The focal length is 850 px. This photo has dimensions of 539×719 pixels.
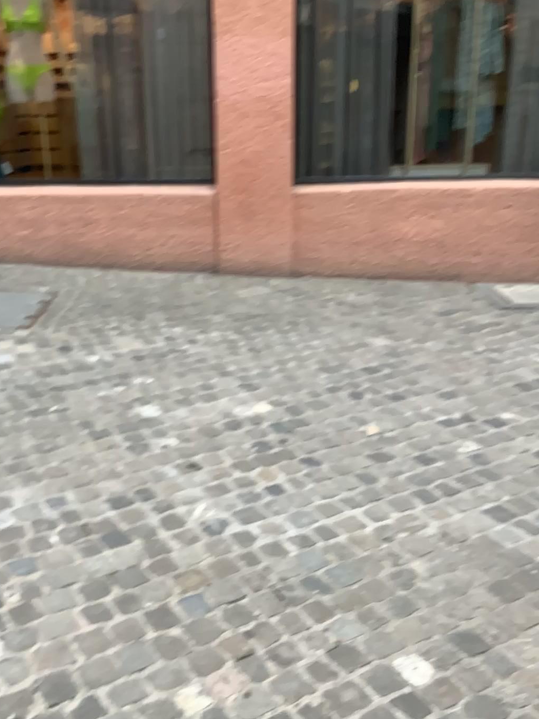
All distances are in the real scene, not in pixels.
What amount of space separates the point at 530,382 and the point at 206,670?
7.63 feet

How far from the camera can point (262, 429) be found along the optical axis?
3.36 meters

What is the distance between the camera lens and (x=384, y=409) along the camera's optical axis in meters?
3.56

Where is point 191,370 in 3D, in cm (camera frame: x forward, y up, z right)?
(391, -5, -36)

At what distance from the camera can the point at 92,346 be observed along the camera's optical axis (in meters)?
4.18

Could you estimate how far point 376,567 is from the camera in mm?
2536

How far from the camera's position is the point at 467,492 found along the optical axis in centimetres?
295

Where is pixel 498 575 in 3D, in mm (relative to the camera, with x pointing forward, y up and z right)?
(2506, -646, 686)

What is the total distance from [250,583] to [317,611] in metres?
0.22

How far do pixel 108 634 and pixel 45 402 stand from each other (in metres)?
1.53

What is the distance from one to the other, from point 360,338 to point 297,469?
4.70 ft

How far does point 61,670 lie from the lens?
2.08m

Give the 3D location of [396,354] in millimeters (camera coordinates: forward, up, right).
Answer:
(4163, 22, 621)

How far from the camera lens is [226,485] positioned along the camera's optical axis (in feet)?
9.71

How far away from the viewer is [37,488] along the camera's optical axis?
289cm

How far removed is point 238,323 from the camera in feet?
15.0
